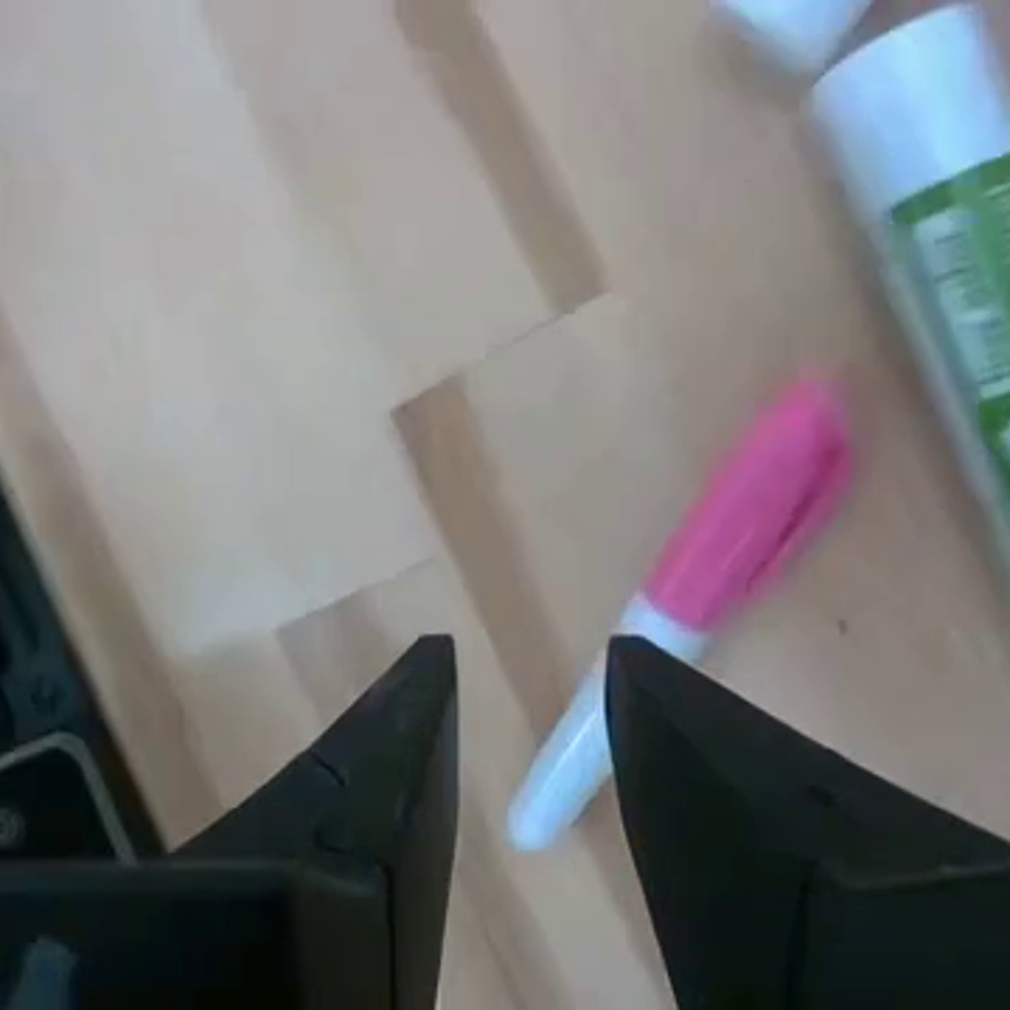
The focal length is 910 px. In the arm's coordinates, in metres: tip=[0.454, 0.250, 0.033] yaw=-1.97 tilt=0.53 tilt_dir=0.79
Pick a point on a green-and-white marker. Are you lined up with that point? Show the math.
Green-and-white marker: at (924, 124)
Going straight down, the gripper lands at: (625, 592)
Error right in the image ≈ 0.037 m
Error up in the image ≈ 0.061 m
Image right, in the arm's axes = (cos(yaw), sin(yaw)) = (cos(-1.97), sin(-1.97)) = (-0.389, -0.921)
Image up, in the arm's axes = (-sin(yaw), cos(yaw)) = (0.921, -0.389)
Move = error right × image right + error up × image up = 0.037 × (-0.389, -0.921) + 0.061 × (0.921, -0.389) = (0.042, -0.058) m
Goal = tip + move = (0.454, 0.250) + (0.042, -0.058) = (0.496, 0.192) m
Distance to move = √(0.042² + (-0.058)²) = 0.072 m
Lined up (within 0.02 m)? 0.072 ≥ 0.02, so no
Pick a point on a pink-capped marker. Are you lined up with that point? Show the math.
Pink-capped marker: at (767, 506)
Going straight down, the gripper lands at: (625, 592)
Error right in the image ≈ 0.022 m
Error up in the image ≈ 0.016 m
Image right, in the arm's axes = (cos(yaw), sin(yaw)) = (cos(-1.97), sin(-1.97)) = (-0.389, -0.921)
Image up, in the arm's axes = (-sin(yaw), cos(yaw)) = (0.921, -0.389)
Move = error right × image right + error up × image up = 0.022 × (-0.389, -0.921) + 0.016 × (0.921, -0.389) = (0.006, -0.026) m
Goal = tip + move = (0.454, 0.250) + (0.006, -0.026) = (0.460, 0.224) m
Distance to move = √(0.006² + (-0.026)²) = 0.027 m
Lined up (within 0.02 m)? 0.027 ≥ 0.02, so no
